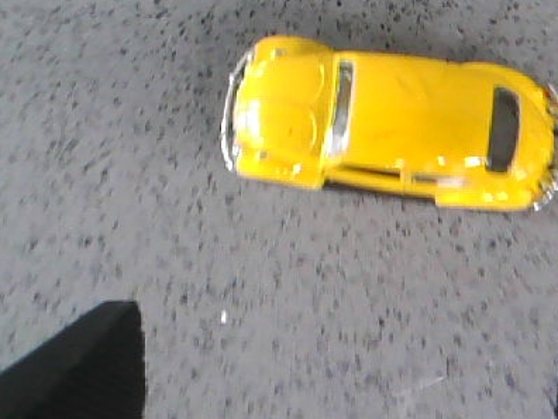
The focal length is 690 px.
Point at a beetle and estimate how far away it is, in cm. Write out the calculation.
Position in the image: (395, 129)
Endpoints: (385, 192), (404, 55)
Size in the image = sqrt((404 - 385)^2 + (192 - 55)^2) = 138 px
Real size: about 4.3 cm
Distance from the camera = focal length * real size / size in the image = 690 * 4.3 / 138 = 21.5 cm
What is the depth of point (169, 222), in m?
0.242
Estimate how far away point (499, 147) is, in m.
0.212
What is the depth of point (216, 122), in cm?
24.6
